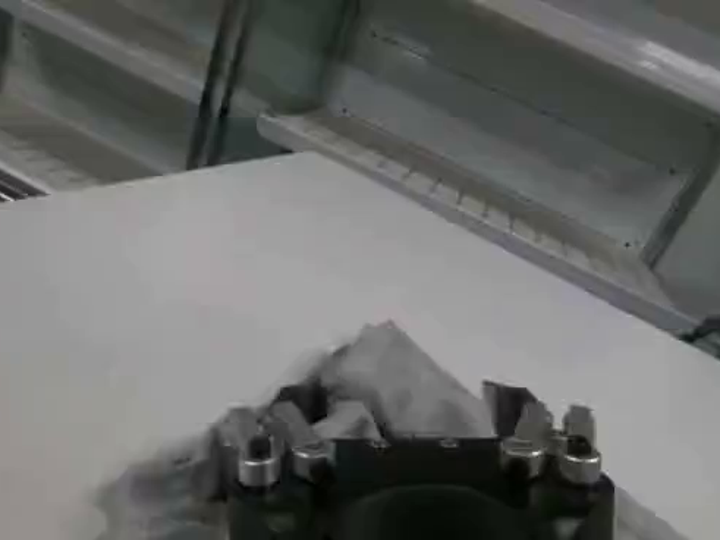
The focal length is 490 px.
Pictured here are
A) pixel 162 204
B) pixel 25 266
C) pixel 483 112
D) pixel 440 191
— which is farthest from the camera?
pixel 483 112

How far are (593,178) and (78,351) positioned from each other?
4.075 ft

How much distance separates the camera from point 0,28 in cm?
150.0

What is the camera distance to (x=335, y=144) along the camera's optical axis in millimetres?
1027

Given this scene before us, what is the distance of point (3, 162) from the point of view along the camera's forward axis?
1.248 meters

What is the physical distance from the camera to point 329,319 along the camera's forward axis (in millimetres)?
298

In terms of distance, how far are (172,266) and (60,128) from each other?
157.3 cm

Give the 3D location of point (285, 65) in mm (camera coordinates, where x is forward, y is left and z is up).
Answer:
(1027, 157, 431)

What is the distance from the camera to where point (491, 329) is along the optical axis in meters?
0.373

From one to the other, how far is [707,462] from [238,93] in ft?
2.847

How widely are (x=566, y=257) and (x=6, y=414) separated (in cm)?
95.5

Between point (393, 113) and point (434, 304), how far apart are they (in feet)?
3.314

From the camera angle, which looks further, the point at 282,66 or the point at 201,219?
the point at 282,66

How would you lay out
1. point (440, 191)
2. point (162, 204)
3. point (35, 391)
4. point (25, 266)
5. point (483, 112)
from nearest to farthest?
point (35, 391) → point (25, 266) → point (162, 204) → point (440, 191) → point (483, 112)

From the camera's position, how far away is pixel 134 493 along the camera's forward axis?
0.162m

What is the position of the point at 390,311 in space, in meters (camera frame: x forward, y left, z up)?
(0.337, -0.022, -0.029)

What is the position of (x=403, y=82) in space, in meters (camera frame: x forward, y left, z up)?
(1.252, -0.115, 0.483)

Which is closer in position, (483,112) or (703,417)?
(703,417)

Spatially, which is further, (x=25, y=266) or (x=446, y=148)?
(x=446, y=148)

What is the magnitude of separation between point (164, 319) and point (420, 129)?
113.6 cm

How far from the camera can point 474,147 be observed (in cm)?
125.2

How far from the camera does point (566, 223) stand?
1176 mm

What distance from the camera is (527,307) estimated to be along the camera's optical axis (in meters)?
0.443
